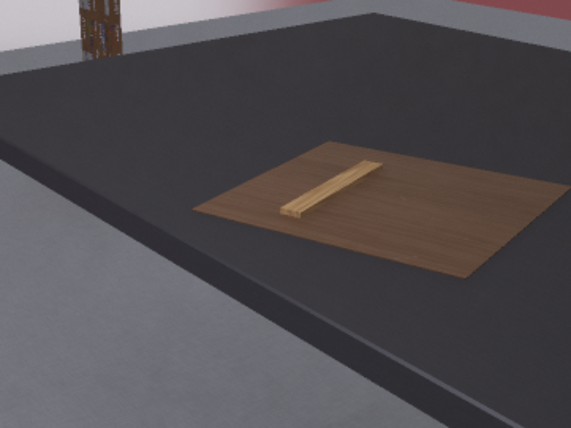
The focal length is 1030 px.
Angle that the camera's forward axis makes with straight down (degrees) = 68
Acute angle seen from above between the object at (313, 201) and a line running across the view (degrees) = 57
